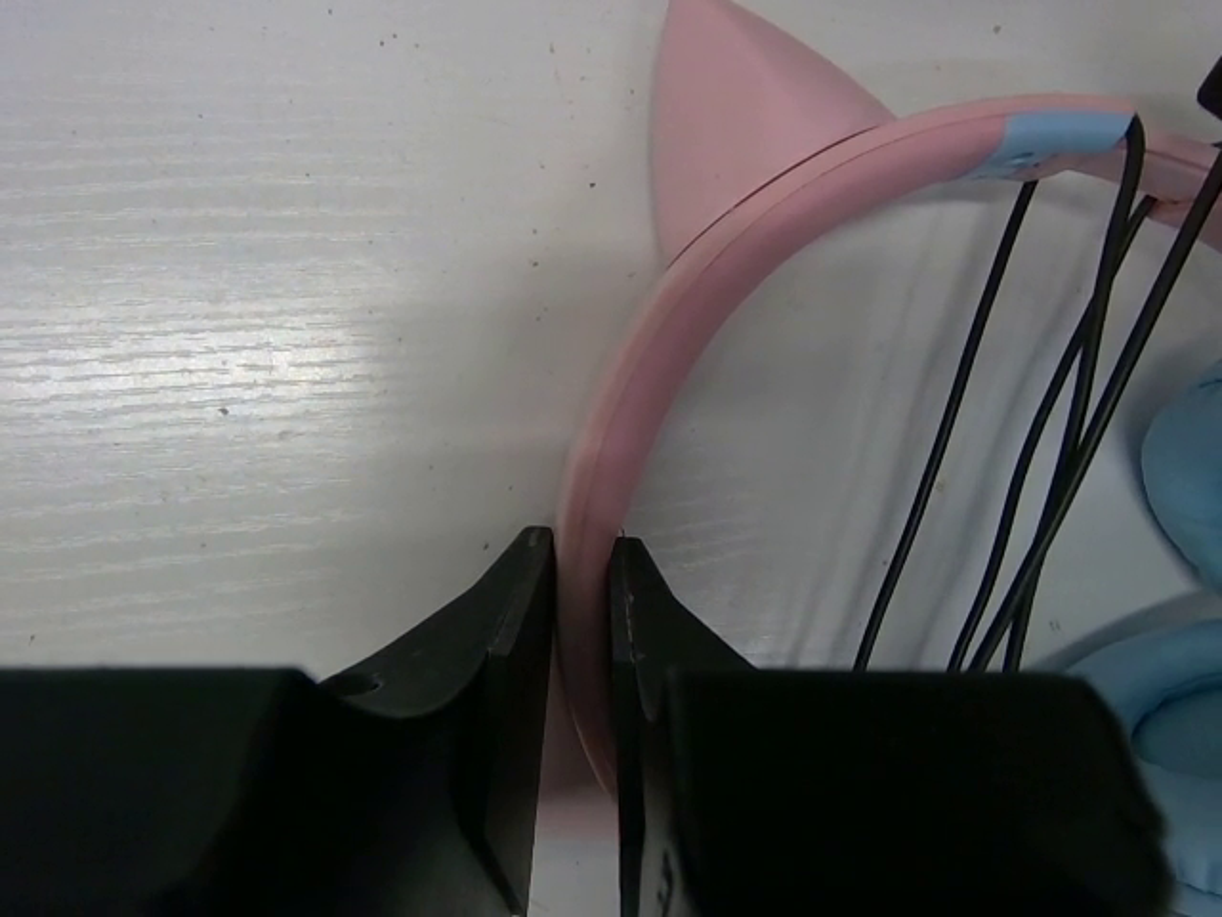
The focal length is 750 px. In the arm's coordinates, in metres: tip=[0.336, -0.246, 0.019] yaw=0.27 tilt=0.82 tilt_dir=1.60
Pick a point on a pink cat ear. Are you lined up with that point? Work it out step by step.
Pink cat ear: pixel (749, 104)
Going straight down, the gripper lands at: (580, 549)
Offset right in the image: about 0.027 m
Offset up in the image: about 0.084 m
Image right, in the arm's axes = (cos(yaw), sin(yaw)) = (cos(0.27), sin(0.27)) = (0.964, 0.267)
Image up, in the arm's axes = (-sin(yaw), cos(yaw)) = (-0.267, 0.964)
Move = offset right * image right + offset up * image up = 0.027 * (0.964, 0.267) + 0.084 * (-0.267, 0.964) = (0.004, 0.088) m
Goal = tip + move = (0.336, -0.246) + (0.004, 0.088) = (0.340, -0.158) m
Length of the move = sqrt(0.004^2 + 0.088^2) = 0.088 m
Lined up (within 0.02 m)? 0.088 >= 0.02, so no
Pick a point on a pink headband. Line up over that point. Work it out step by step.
Pink headband: pixel (774, 151)
Going straight down, the gripper lands at: (580, 549)
Offset right in the image: about 0.030 m
Offset up in the image: about 0.074 m
Image right, in the arm's axes = (cos(yaw), sin(yaw)) = (cos(0.27), sin(0.27)) = (0.964, 0.267)
Image up, in the arm's axes = (-sin(yaw), cos(yaw)) = (-0.267, 0.964)
Move = offset right * image right + offset up * image up = 0.030 * (0.964, 0.267) + 0.074 * (-0.267, 0.964) = (0.009, 0.079) m
Goal = tip + move = (0.336, -0.246) + (0.009, 0.079) = (0.345, -0.167) m
Length of the move = sqrt(0.009^2 + 0.079^2) = 0.080 m
Already lined up (within 0.02 m)? 0.080 >= 0.02, so no
